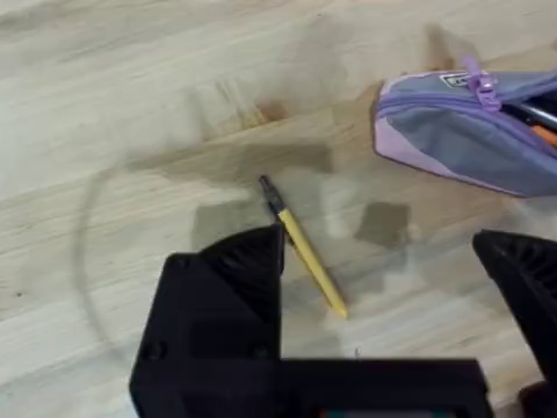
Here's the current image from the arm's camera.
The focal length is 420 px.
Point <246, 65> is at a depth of 36.8 centimeters.
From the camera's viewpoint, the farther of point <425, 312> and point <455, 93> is point <425, 312>.
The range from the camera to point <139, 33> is 35.7 centimeters.
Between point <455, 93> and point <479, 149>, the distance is 4.8 centimeters.
